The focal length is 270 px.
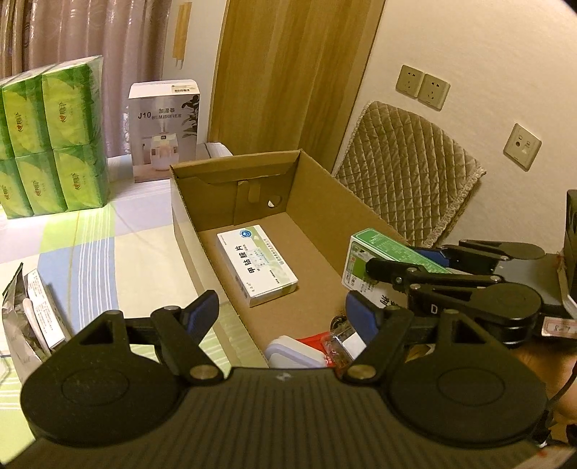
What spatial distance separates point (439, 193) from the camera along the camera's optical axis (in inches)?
23.44

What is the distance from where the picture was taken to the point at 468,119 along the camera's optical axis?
531 millimetres

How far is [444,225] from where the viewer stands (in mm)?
592

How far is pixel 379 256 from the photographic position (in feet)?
0.680

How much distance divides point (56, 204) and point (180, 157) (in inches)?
10.32

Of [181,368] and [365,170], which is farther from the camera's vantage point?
[365,170]

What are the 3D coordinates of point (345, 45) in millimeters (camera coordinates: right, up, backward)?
(179, 541, -652)

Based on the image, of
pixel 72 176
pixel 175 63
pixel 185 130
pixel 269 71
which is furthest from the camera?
pixel 175 63

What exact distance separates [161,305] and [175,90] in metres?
0.359

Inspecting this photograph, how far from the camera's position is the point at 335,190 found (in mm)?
369

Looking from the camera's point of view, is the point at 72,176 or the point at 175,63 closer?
the point at 72,176

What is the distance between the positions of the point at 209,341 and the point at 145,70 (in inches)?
50.88

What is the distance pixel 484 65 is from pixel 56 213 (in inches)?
39.34

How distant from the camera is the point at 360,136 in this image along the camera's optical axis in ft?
2.530

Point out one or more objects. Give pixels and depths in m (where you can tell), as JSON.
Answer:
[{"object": "quilted chair", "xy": [408, 173], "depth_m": 0.669}, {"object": "small white box", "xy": [48, 315]}, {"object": "humidifier carton", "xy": [164, 130], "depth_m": 0.430}, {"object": "open cardboard box", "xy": [317, 213], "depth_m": 0.419}, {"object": "white medicine box", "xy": [257, 265], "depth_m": 0.361}]

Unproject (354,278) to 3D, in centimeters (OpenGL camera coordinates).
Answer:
(6.3, -4.5, -23.6)

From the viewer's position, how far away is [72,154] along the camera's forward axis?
316mm

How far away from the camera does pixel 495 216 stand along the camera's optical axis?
1.750ft
